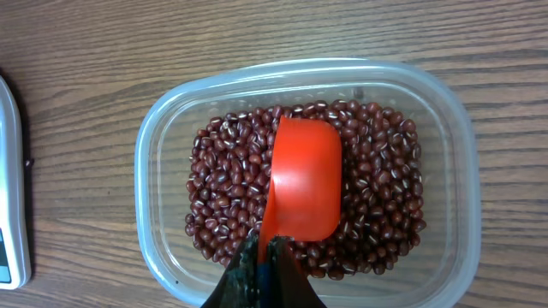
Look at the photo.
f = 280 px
Need the orange scoop's length.

5.6 cm

Which one's nearer, the orange scoop or the scale?

The orange scoop

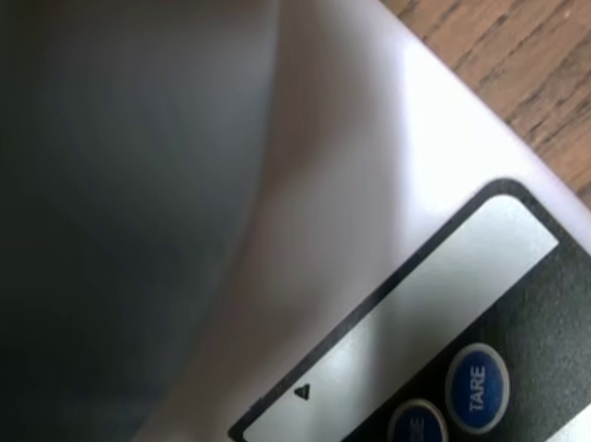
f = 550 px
Need the round blue button at pixel (x=477, y=375)'s length.

1.6 cm

